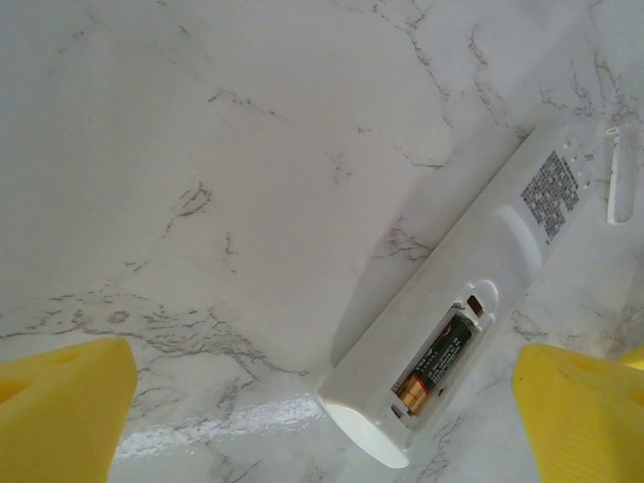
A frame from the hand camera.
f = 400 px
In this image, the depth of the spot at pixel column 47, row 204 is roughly 4.5 inches.
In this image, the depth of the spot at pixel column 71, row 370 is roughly 2.9 inches.
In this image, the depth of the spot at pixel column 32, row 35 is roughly 4.4 inches.
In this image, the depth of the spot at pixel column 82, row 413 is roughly 3.0 inches.
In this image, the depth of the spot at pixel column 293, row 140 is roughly 5.9 inches.
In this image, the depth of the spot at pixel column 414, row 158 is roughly 6.9 inches.
